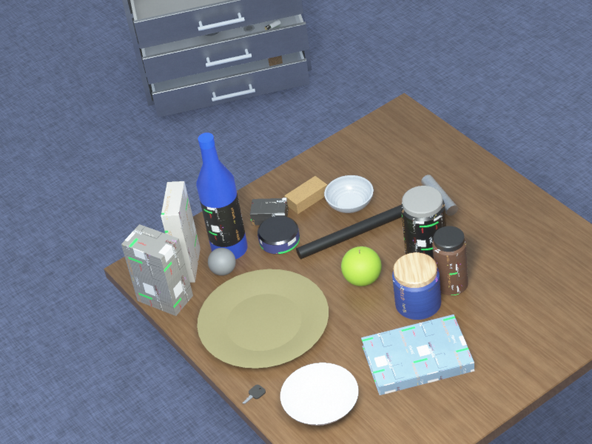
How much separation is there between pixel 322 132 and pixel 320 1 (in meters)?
0.677

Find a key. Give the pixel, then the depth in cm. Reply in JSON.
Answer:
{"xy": [255, 393], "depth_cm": 265.2}

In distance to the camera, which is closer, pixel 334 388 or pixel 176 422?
pixel 334 388

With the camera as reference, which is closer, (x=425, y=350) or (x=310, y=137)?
(x=425, y=350)

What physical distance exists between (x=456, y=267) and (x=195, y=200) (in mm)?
1516

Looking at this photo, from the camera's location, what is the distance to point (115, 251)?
13.089 feet

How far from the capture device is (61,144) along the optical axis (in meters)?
4.358

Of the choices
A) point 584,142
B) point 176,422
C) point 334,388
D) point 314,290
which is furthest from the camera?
point 584,142

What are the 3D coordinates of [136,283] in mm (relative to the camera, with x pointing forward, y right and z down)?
(2819, -316, 121)

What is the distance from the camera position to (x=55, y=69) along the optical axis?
15.220 ft

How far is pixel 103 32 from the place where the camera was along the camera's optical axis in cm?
475.5

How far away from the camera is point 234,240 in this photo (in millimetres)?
2885

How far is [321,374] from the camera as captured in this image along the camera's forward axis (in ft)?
8.683

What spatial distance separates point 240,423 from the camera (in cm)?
349.5

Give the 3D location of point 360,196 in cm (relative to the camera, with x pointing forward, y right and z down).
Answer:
(300.2, 13.5, -5.4)

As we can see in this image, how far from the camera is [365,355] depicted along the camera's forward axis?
268.9 centimetres

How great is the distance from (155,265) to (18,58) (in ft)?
7.128

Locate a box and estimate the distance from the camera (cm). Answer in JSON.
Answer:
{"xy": [181, 224], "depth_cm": 277.8}

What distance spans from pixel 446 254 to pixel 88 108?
2.056 metres
